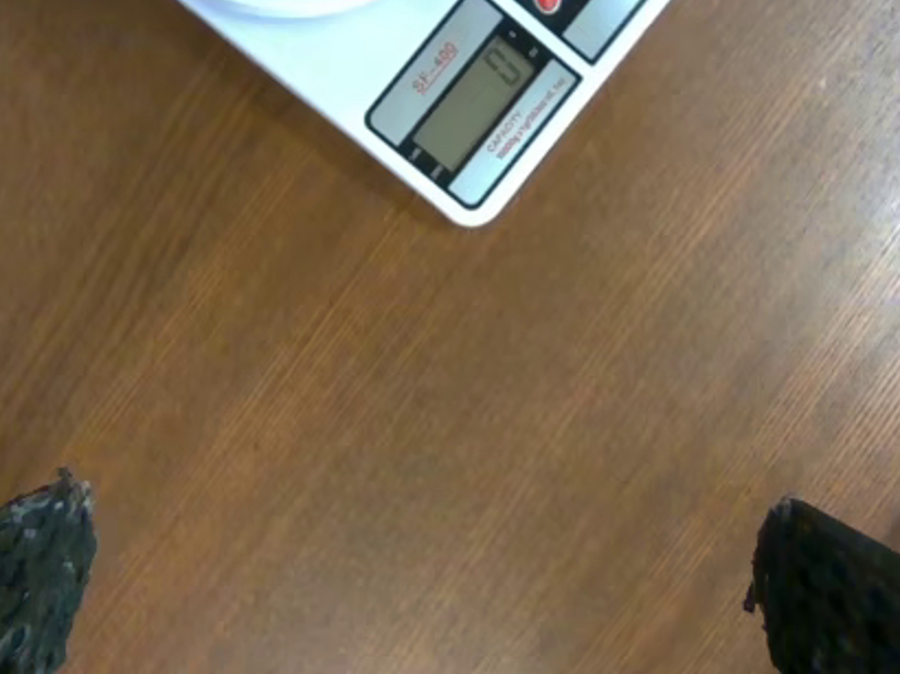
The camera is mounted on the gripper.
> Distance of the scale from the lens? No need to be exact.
Roughly 11 in from the viewpoint.
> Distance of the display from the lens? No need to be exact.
Roughly 11 in from the viewpoint.
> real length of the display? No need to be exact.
It measures roughly 2 in.
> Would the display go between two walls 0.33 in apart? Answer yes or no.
no
